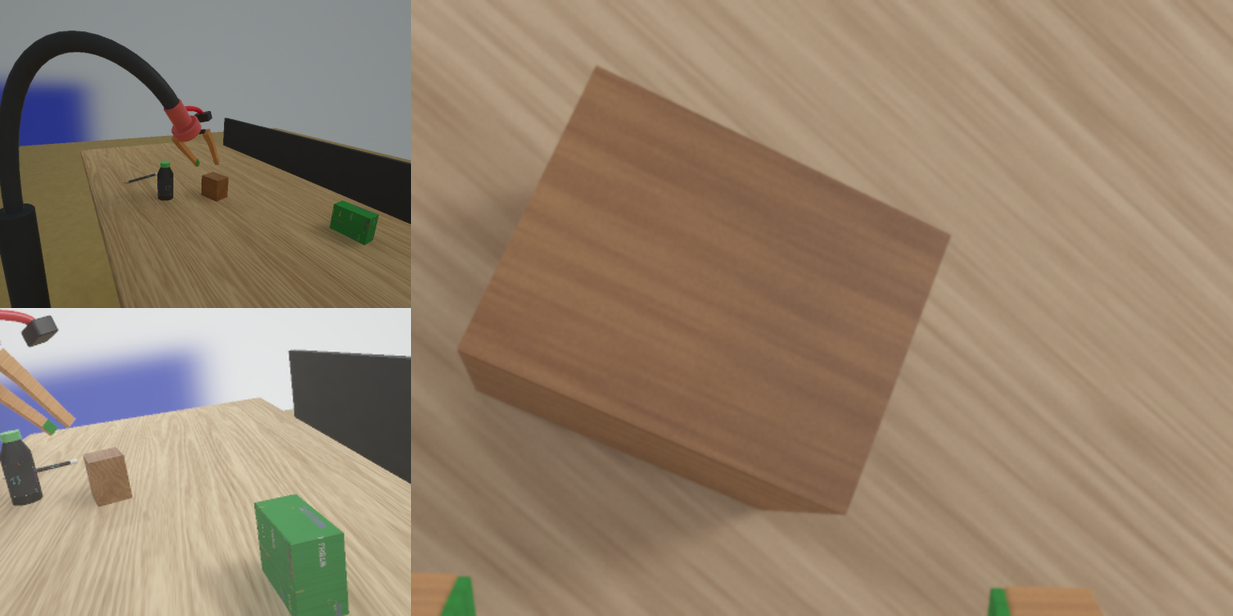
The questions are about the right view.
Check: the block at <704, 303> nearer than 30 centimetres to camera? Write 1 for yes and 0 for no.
1
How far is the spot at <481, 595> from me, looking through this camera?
Depth: 22.5 centimetres.
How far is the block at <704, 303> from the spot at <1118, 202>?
About 14.2 centimetres, straight-line.
